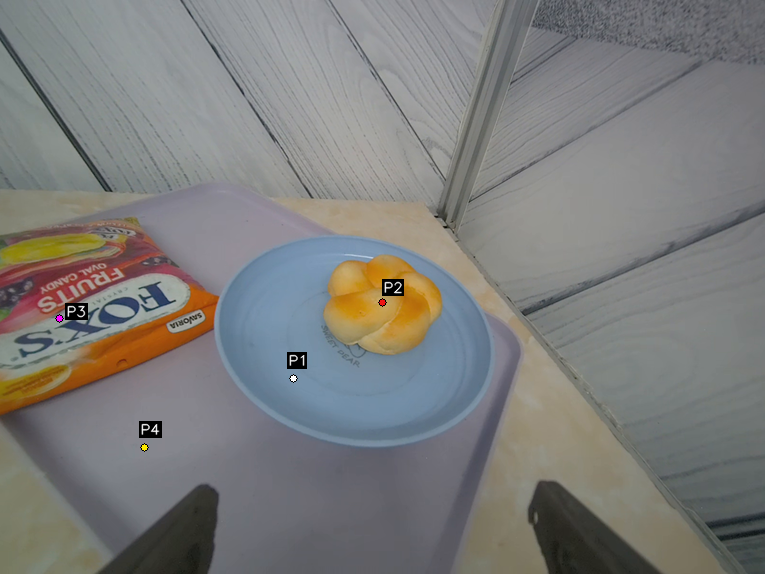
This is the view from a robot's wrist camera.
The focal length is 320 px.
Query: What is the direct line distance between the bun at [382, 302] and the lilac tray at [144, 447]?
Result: 14.6 cm
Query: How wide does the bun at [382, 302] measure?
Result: Roughly 7.8 cm.
